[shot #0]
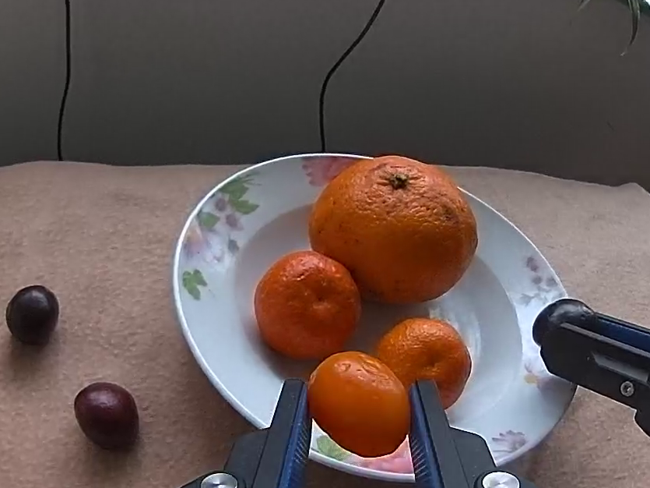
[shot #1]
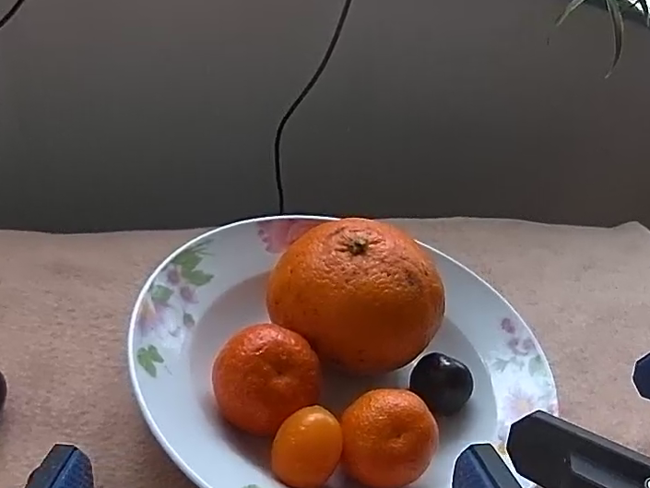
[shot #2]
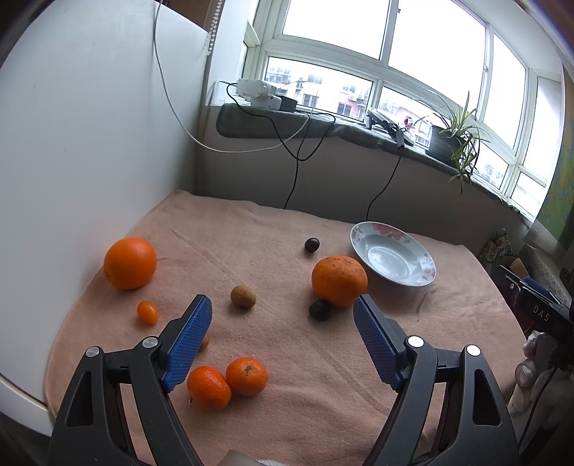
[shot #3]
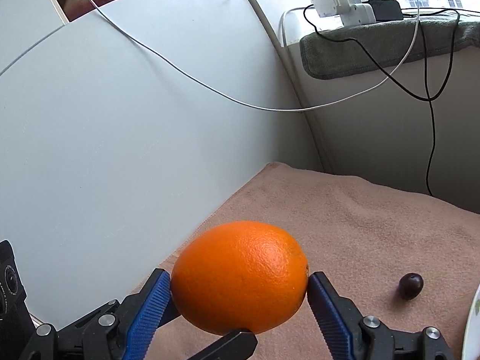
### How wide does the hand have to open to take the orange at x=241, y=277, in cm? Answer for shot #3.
I'd put it at 6.8 centimetres.

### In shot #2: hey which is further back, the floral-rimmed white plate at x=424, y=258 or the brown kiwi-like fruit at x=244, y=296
The floral-rimmed white plate is deeper.

